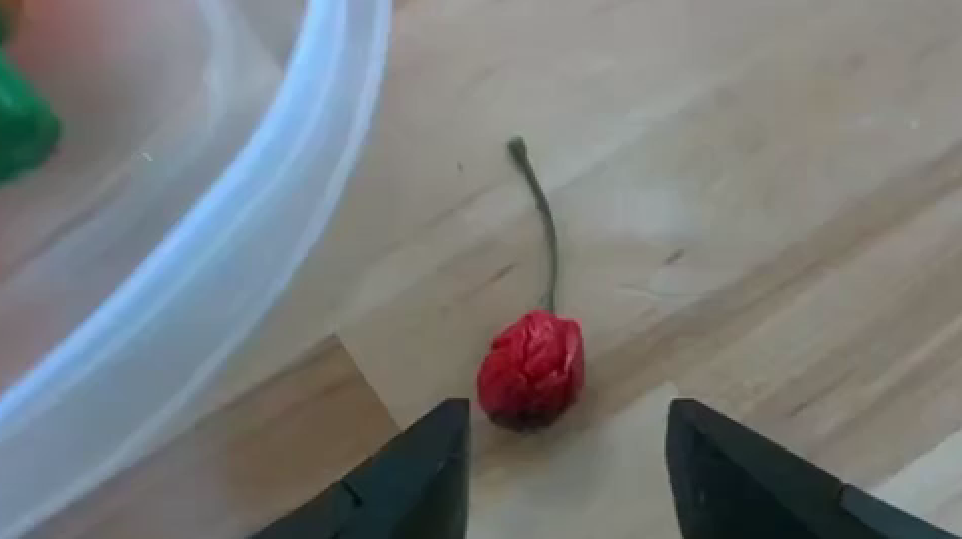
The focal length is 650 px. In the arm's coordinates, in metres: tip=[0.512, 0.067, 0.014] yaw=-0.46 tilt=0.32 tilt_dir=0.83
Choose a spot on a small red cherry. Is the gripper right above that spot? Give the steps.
Small red cherry: pixel (532, 371)
Spot straight below the gripper: (569, 417)
Offset right in the picture ~ -0.008 m
Offset up in the picture ~ 0.011 m
Picture right, in the arm's axes = (cos(yaw), sin(yaw)) = (cos(-0.46), sin(-0.46)) = (0.896, -0.444)
Picture up, in the arm's axes = (-sin(yaw), cos(yaw)) = (0.444, 0.896)
Move = offset right * picture right + offset up * picture up = -0.008 * (0.896, -0.444) + 0.011 * (0.444, 0.896) = (-0.002, 0.013) m
New position = tip + move = (0.512, 0.067) + (-0.002, 0.013) = (0.510, 0.080) m
Distance to move = sqrt((-0.002)**2 + 0.013**2) = 0.013 m
Lined up (within 0.02 m)? 0.013 < 0.02, so yes
